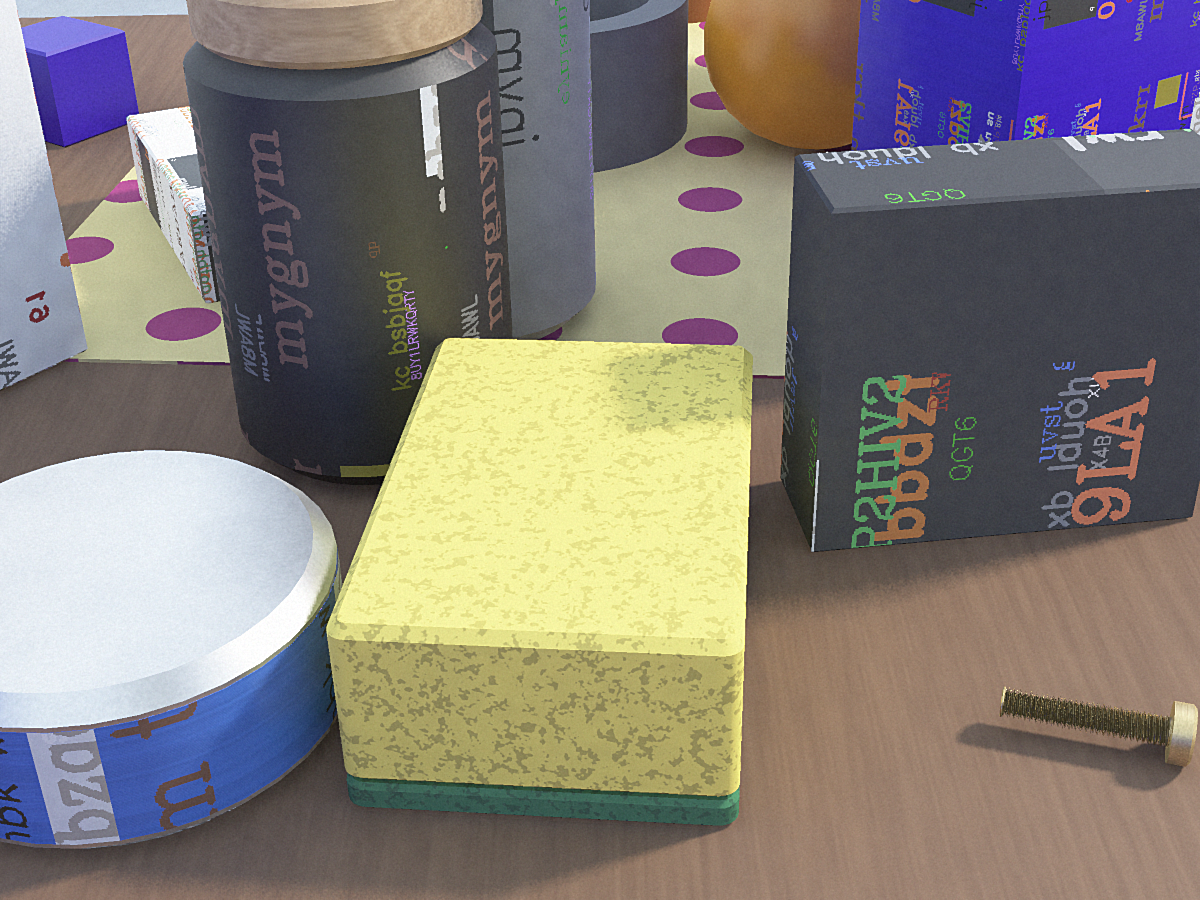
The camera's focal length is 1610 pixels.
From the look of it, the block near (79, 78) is fifty-eight centimetres from the camera.
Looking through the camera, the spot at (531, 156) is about forty-one centimetres away.
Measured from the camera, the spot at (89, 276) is forty-eight centimetres away.
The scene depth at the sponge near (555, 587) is twenty-eight centimetres.
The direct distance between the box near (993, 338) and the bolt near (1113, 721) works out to eight centimetres.
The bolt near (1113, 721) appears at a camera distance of twenty-nine centimetres.
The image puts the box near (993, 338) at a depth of thirty-three centimetres.
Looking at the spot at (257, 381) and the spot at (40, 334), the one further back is the spot at (40, 334).
